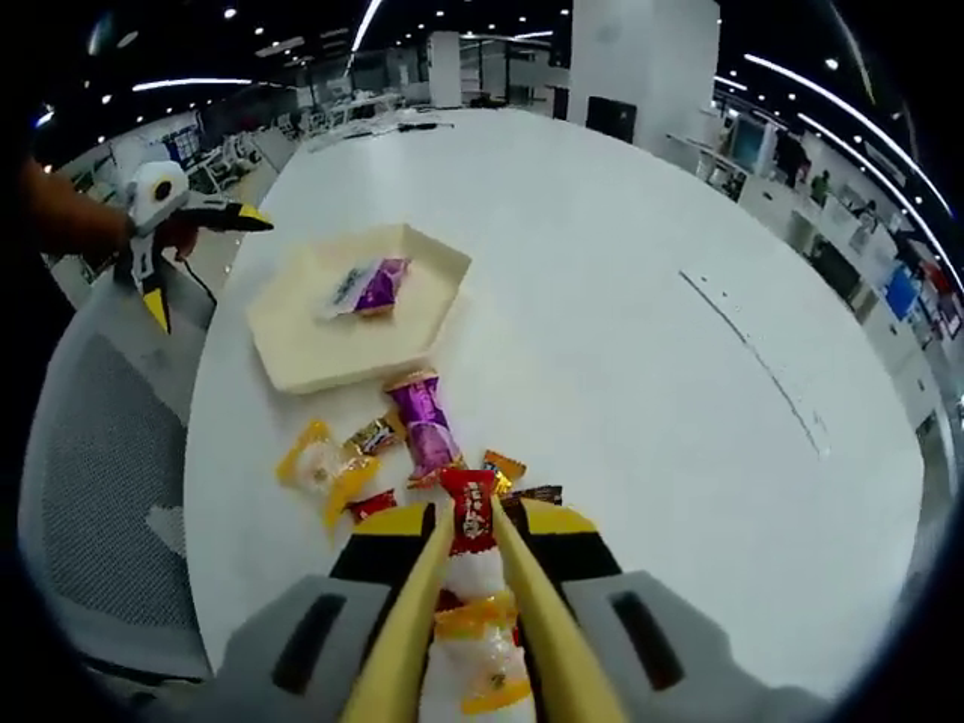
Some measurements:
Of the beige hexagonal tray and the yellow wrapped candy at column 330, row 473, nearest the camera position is the yellow wrapped candy.
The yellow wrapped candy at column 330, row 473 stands 2 cm high.
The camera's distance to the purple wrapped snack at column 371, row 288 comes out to 27 cm.
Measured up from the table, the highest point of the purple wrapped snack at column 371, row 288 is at 3 cm.
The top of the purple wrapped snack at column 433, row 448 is 2 cm above the table.
